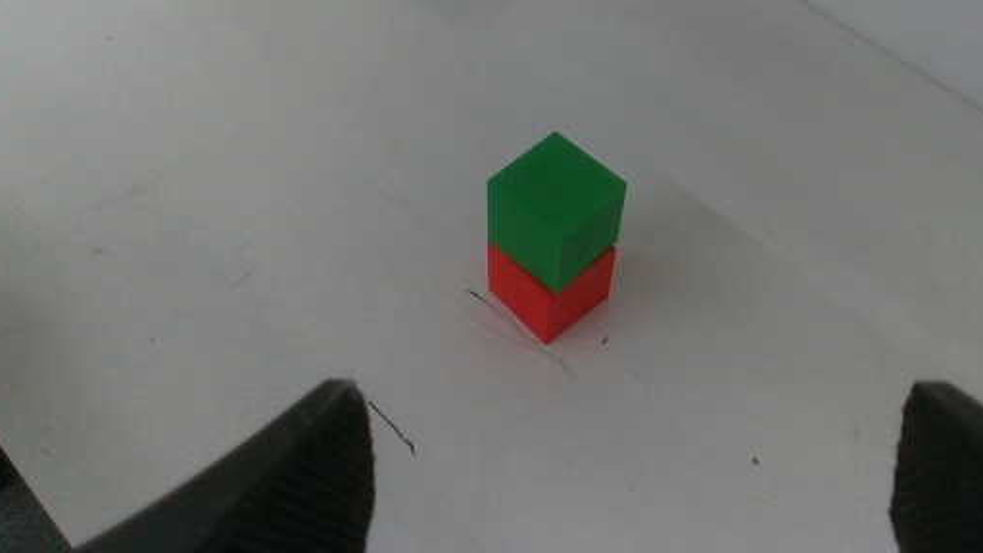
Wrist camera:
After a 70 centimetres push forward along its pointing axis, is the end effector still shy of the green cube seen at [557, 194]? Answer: No.
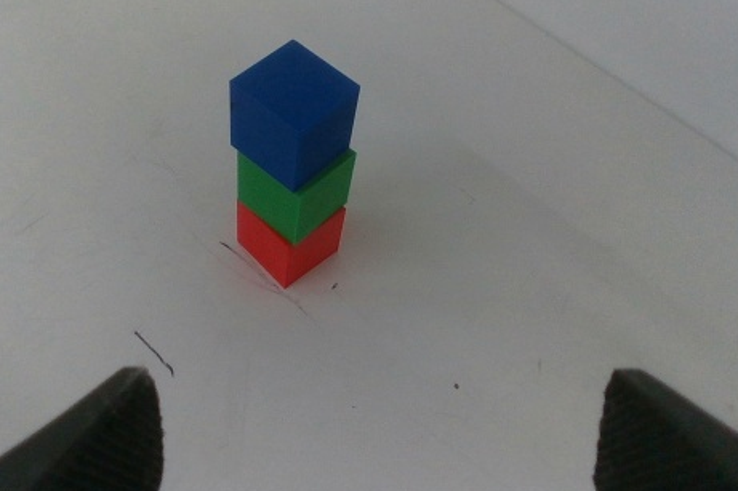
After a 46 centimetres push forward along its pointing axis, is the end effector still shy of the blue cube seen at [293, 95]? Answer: No.
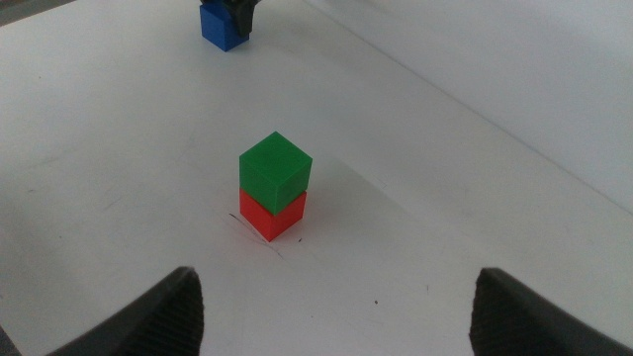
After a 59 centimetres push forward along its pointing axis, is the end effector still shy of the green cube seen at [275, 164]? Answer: No.
